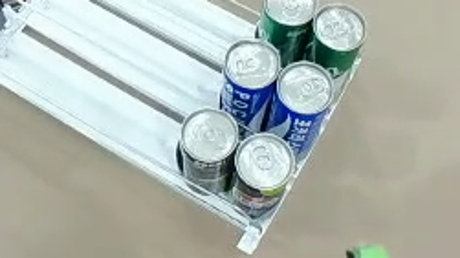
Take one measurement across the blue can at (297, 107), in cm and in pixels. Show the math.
True size: about 4.7 cm
Edges: (274, 102), (325, 115)
Apparent size = sqrt((325 - 274)^2 + (115 - 102)^2) = 53 px
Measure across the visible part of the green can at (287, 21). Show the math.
True size: about 4.8 cm
Edges: (260, 17), (311, 26)
Apparent size = sqrt((311 - 260)^2 + (26 - 17)^2) = 52 px
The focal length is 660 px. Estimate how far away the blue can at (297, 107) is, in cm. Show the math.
Distance = focal length * true size / apparent size = 660 * 4.7 / 53 = 58.5 cm
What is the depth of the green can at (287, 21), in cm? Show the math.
Distance = focal length * true size / apparent size = 660 * 4.8 / 52 = 60.9 cm
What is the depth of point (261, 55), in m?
0.592
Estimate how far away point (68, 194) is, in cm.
68.1
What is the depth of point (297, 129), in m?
0.594
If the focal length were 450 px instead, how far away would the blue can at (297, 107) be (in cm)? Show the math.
Distance = focal length * true size / apparent size = 450 * 4.7 / 53 = 39.9 cm
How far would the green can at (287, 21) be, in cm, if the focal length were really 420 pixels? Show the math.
Distance = focal length * true size / apparent size = 420 * 4.8 / 52 = 38.8 cm
